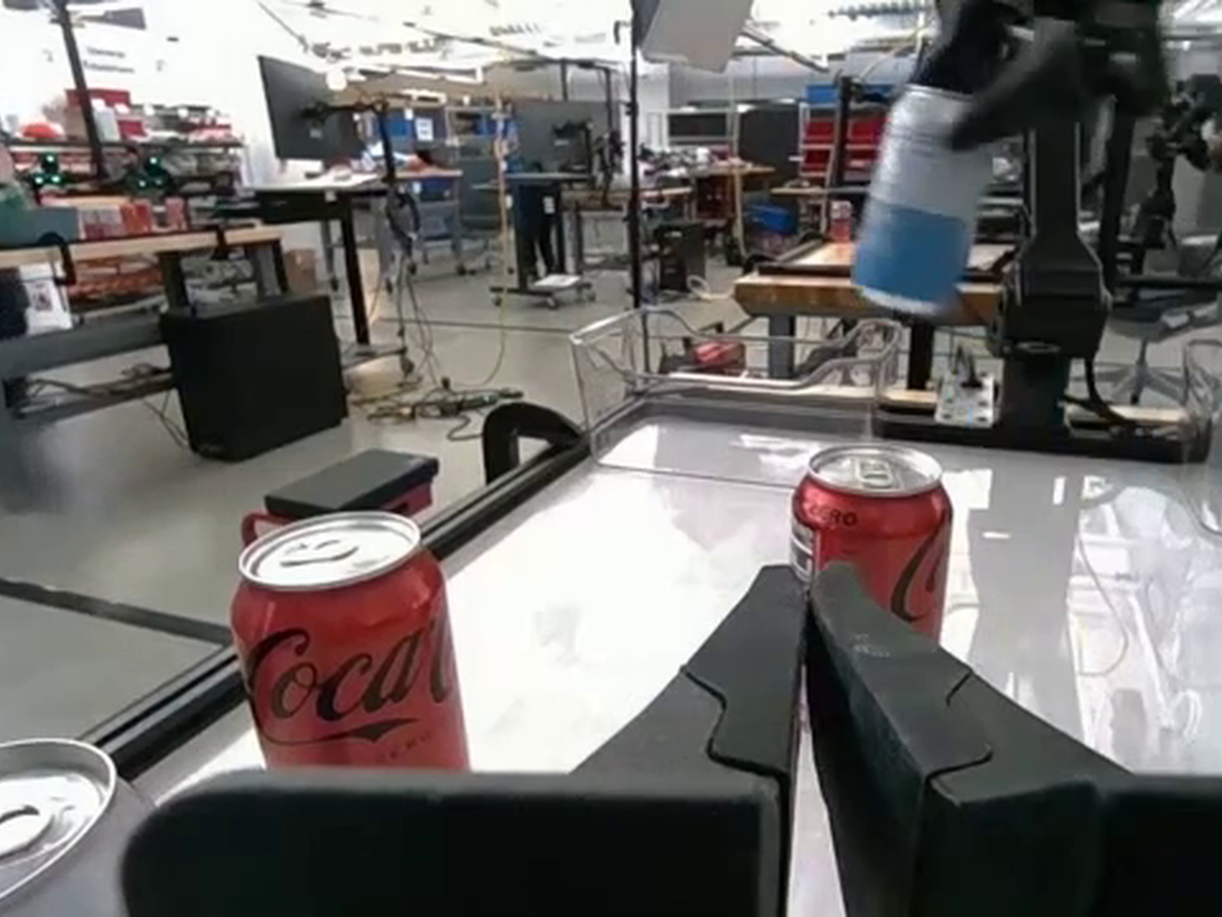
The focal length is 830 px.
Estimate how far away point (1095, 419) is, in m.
0.747
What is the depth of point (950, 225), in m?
0.456
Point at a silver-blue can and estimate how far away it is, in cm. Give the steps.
Location: (927, 182)
Edges: (897, 312), (953, 95)
Apparent size = sqrt((953 - 897)^2 + (312 - 95)^2) = 224 px
Actual size: about 12.0 cm
Depth = focal length * actual size / apparent size = 830 * 12.0 / 224 = 44.5 cm
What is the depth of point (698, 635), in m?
0.450
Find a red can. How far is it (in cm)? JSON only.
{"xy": [339, 620], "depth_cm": 25.0}
